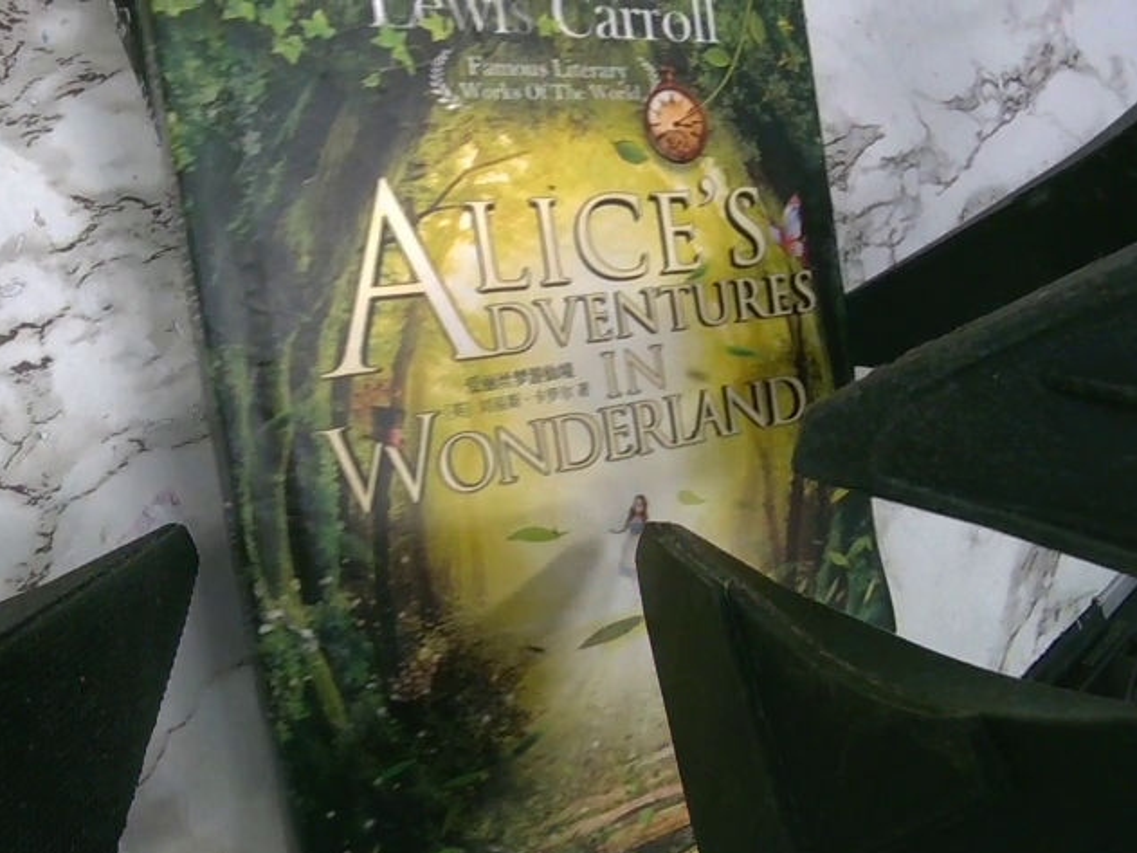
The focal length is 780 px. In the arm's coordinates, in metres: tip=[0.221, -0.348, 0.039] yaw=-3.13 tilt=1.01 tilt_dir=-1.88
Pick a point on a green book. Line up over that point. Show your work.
Green book: pixel (505, 181)
Going straight down, the gripper lands at: (414, 539)
Error right in the image ≈ 0.017 m
Error up in the image ≈ 0.071 m
Image right, in the arm's axes = (cos(yaw), sin(yaw)) = (cos(-3.13), sin(-3.13)) = (-1.000, -0.012)
Image up, in the arm's axes = (-sin(yaw), cos(yaw)) = (0.012, -1.000)
Move = error right × image right + error up × image up = 0.017 × (-1.000, -0.012) + 0.071 × (0.012, -1.000) = (-0.016, -0.071) m
Target = tip + move = (0.221, -0.348) + (-0.016, -0.071) = (0.205, -0.419) m
Distance to move = √((-0.016)² + (-0.071)²) = 0.073 m
Already lined up (within 0.02 m)? 0.073 ≥ 0.02, so no
